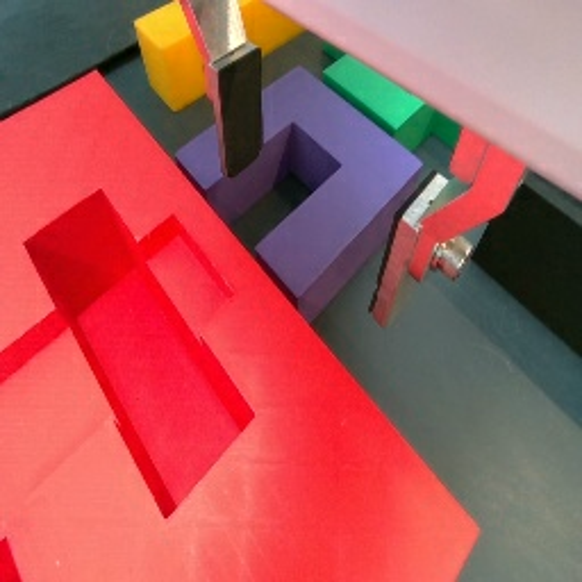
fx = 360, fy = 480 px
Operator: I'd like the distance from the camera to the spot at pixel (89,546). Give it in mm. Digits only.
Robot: 97
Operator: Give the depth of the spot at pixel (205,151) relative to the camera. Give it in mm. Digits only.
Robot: 201
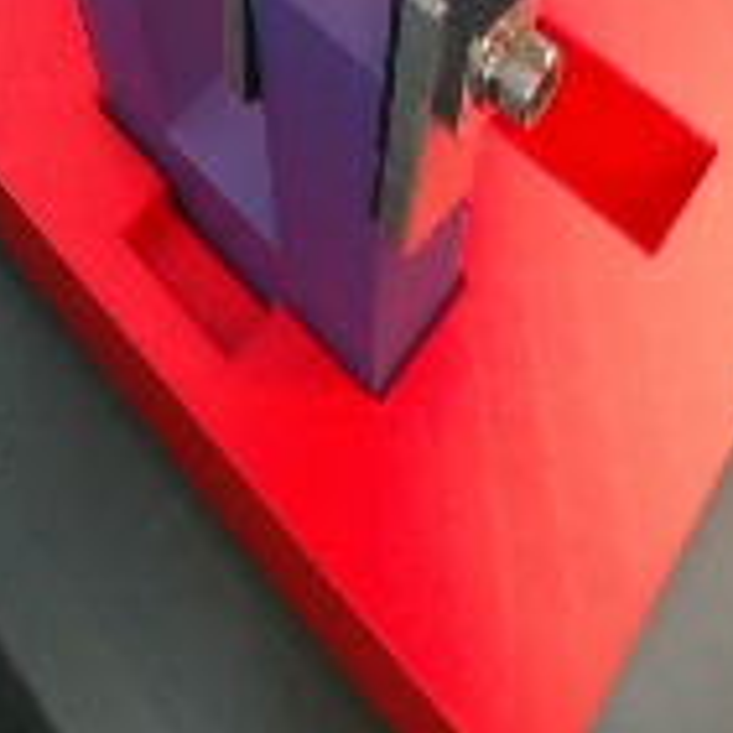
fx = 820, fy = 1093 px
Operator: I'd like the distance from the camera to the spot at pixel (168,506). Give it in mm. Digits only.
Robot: 232
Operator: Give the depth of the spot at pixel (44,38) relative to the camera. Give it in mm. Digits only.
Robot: 225
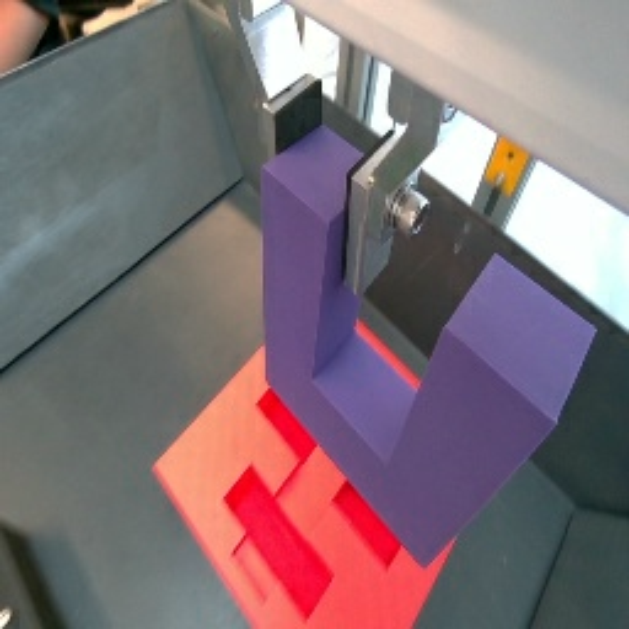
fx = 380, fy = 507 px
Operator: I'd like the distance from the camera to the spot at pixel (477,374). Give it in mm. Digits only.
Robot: 101
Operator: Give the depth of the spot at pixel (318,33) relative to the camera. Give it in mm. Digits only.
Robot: 584
